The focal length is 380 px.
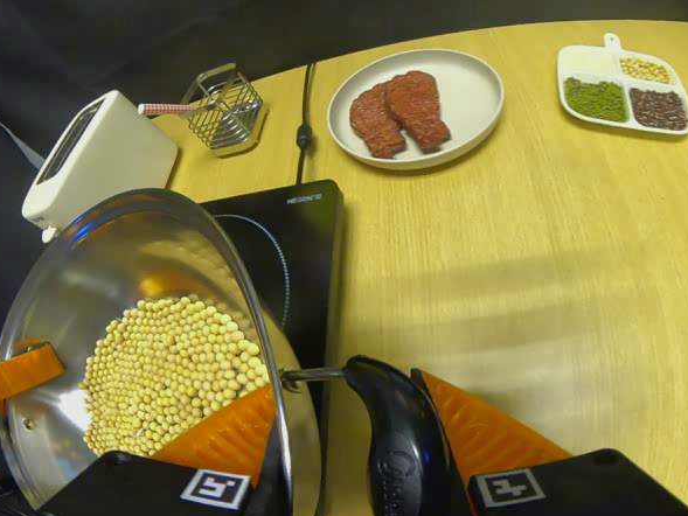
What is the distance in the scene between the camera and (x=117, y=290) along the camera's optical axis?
0.232 metres

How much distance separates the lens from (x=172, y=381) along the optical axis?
0.198 m

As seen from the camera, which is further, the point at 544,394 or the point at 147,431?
the point at 544,394

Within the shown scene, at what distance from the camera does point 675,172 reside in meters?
0.243

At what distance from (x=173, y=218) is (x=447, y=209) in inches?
9.44

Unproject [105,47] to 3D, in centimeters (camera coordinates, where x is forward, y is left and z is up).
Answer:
(47.1, 44.2, 41.4)

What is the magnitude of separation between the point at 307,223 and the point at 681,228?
0.333m

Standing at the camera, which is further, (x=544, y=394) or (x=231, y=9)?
(x=231, y=9)

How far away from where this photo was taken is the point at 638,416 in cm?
18.7

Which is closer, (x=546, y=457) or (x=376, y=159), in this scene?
(x=546, y=457)

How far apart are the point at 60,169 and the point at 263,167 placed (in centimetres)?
26.9

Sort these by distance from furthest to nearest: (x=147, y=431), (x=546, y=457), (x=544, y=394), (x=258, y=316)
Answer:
1. (x=544, y=394)
2. (x=147, y=431)
3. (x=258, y=316)
4. (x=546, y=457)

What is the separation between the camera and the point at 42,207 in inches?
12.85

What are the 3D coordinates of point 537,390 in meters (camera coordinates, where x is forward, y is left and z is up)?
(0.232, -0.139, -0.114)

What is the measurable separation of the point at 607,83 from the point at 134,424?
0.555 m

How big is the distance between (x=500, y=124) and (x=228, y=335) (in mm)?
344

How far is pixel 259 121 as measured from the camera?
1.561ft

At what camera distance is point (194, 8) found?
0.421 meters

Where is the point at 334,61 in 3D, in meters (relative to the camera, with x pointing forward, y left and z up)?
(0.513, 0.018, 0.349)

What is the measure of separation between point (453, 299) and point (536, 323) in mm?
71

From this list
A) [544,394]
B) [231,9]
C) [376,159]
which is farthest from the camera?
[231,9]

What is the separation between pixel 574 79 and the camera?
1.040 ft

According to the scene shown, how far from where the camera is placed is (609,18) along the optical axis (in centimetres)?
34.7
